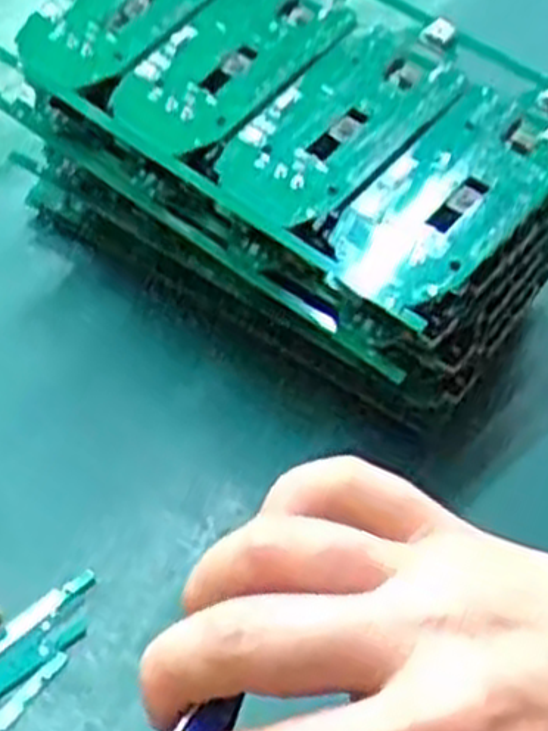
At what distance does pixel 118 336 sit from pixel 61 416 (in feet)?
0.138

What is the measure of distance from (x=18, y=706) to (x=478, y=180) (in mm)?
220

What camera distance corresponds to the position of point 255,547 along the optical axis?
0.236m

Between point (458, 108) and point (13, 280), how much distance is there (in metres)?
0.177

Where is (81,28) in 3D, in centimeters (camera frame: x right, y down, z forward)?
(-6.8, -11.7, 40.4)

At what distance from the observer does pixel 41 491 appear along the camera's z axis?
1.238 ft

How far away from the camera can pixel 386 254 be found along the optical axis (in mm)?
353

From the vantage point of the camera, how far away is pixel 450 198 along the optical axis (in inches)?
14.56

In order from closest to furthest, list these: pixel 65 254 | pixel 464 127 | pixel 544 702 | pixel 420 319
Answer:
pixel 544 702 → pixel 420 319 → pixel 464 127 → pixel 65 254

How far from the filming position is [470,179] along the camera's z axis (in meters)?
0.371

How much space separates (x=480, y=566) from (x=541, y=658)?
28 mm

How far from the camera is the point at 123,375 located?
0.413 m

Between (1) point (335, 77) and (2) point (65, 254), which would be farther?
(2) point (65, 254)

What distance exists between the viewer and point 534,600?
0.779 ft

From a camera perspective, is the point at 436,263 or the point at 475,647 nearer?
the point at 475,647

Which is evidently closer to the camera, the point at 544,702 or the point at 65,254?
the point at 544,702

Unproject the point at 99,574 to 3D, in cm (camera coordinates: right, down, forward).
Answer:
(-5.7, 6.8, 35.9)

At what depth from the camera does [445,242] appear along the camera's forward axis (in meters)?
0.356

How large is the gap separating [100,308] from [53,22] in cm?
10.2

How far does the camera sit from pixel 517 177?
1.229 feet

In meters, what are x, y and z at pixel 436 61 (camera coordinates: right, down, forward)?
(0.055, -0.103, 0.402)

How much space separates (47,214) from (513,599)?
28.0 cm

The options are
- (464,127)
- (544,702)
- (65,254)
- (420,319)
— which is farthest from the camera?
(65,254)
